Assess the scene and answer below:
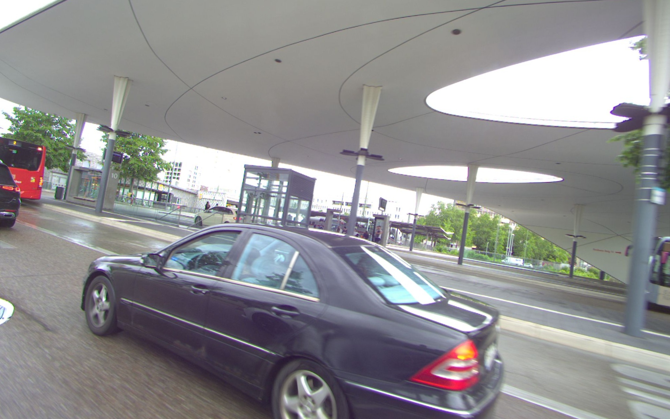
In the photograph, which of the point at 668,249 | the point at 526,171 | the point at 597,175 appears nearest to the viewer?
the point at 668,249

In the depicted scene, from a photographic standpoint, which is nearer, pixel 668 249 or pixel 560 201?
pixel 668 249

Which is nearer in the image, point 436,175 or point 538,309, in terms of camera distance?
point 538,309

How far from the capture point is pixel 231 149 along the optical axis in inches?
1267

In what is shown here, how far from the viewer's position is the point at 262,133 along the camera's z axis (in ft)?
80.9

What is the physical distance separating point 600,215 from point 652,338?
1372 inches

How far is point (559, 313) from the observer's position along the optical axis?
27.5 ft

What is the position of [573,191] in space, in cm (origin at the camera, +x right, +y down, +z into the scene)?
(1867, -206, 2709)

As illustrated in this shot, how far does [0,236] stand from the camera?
840cm

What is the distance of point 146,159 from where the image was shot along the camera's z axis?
44.2 meters

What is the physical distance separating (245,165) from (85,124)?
70.6 ft

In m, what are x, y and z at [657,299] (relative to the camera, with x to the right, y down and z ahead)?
(12.69, 3.05, 13.60)

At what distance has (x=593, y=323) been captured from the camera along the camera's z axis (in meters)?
7.58

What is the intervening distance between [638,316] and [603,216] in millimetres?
35070

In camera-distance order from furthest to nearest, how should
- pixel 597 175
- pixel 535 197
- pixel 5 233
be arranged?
pixel 535 197, pixel 597 175, pixel 5 233

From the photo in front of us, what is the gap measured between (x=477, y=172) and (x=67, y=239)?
22412 mm

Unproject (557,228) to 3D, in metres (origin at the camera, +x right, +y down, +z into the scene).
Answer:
(26.05, 1.05, 40.55)

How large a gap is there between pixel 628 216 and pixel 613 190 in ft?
39.2

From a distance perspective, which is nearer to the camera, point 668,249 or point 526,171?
point 668,249

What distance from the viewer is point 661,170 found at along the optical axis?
22.3ft

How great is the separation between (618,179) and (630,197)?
5800 mm

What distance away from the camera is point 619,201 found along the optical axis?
27.1m

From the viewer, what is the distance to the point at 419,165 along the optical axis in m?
27.0
